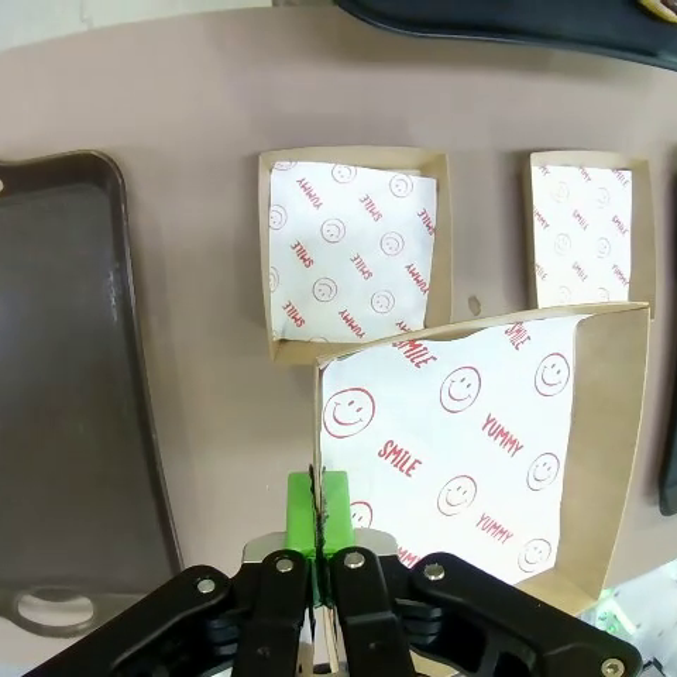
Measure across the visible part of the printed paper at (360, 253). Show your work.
Physical span: about 12.0 cm
Opposite edges: (269, 250), (430, 256)
Apparent span = sqrt((430 - 269)^2 + (256 - 250)^2) = 161 px
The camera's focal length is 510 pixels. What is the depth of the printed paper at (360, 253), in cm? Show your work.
Distance = focal length * physical span / apparent span = 510 * 12.0 / 161 = 38.0 cm
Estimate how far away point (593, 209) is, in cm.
37.8
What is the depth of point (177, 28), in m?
0.319
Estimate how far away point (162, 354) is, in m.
0.370
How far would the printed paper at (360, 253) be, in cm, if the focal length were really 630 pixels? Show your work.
Distance = focal length * physical span / apparent span = 630 * 12.0 / 161 = 47.0 cm
